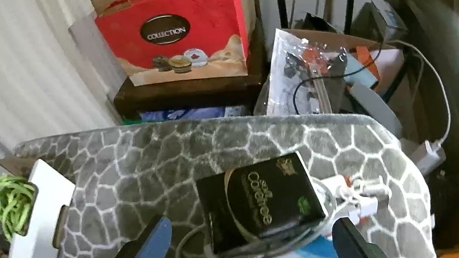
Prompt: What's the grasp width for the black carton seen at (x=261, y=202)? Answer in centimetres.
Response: Approximately 6.9 centimetres.

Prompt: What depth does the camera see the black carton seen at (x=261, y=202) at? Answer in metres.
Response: It's 0.139 metres away.

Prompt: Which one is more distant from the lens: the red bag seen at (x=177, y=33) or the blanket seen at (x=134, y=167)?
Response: The red bag is more distant.

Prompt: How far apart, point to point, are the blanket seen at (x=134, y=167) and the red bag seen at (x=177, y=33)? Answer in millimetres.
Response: It comes to 347 millimetres.

